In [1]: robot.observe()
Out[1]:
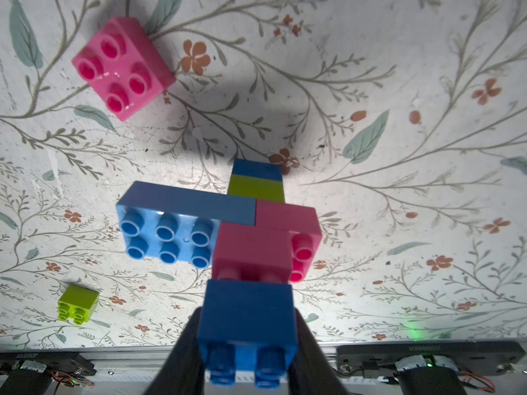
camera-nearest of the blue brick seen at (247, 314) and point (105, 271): the blue brick seen at (247, 314)
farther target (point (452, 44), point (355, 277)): point (355, 277)
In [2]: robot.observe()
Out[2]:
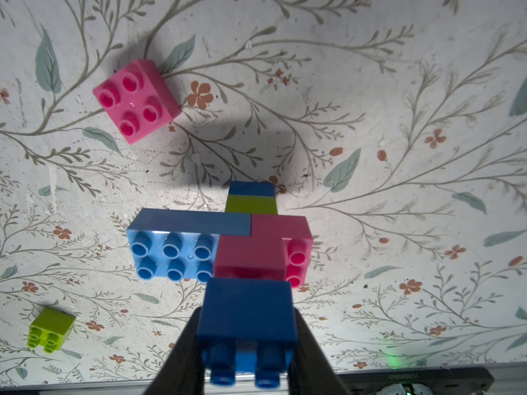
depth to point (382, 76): 0.133 m
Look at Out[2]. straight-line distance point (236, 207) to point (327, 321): 0.179 m
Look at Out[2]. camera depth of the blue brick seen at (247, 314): 0.075 m
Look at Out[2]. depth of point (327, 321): 0.241 m
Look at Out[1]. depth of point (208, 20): 0.104 m
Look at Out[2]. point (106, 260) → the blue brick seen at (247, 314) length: 0.181 m
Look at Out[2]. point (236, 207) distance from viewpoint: 0.133 m
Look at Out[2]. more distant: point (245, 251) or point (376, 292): point (376, 292)
